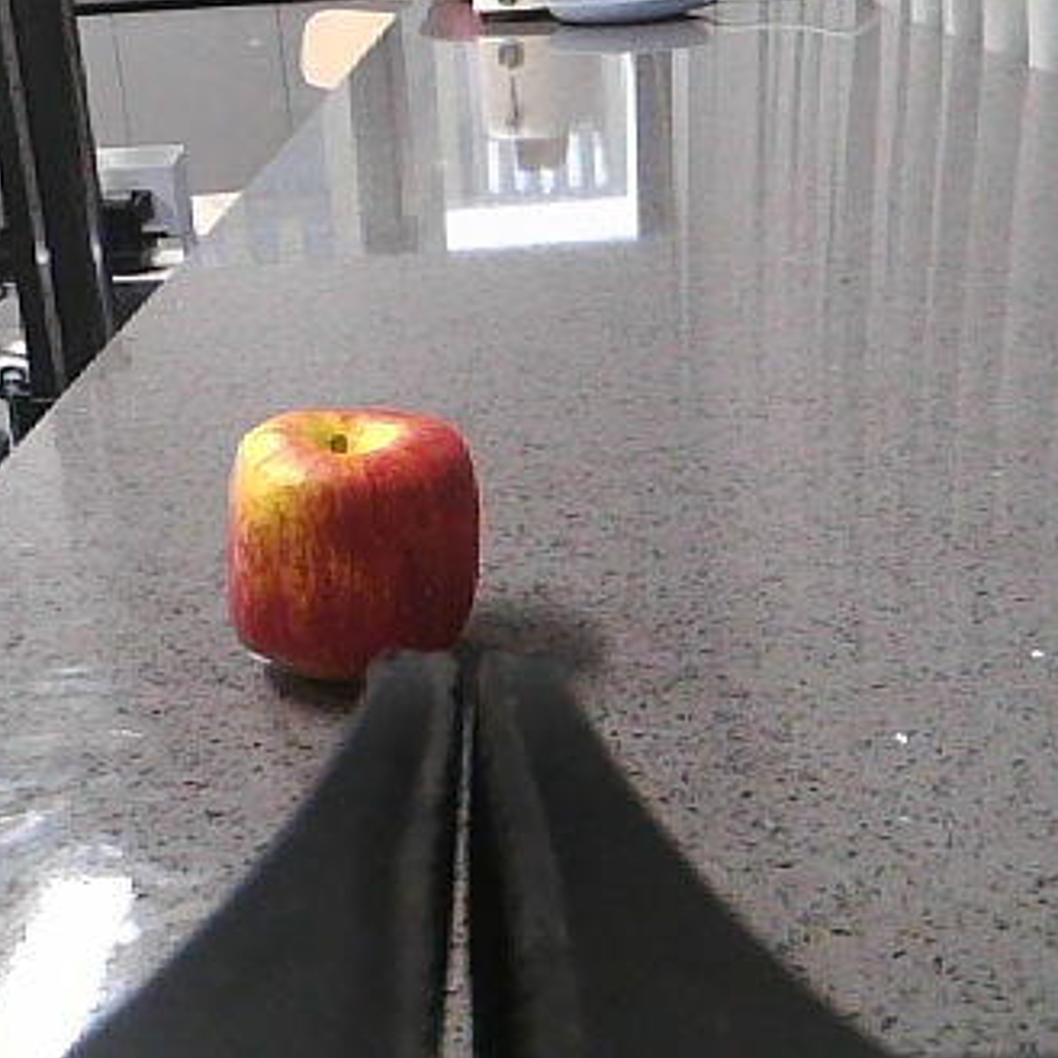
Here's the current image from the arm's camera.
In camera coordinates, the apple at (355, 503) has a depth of 38.9 centimeters.
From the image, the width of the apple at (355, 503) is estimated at 6.3 centimeters.
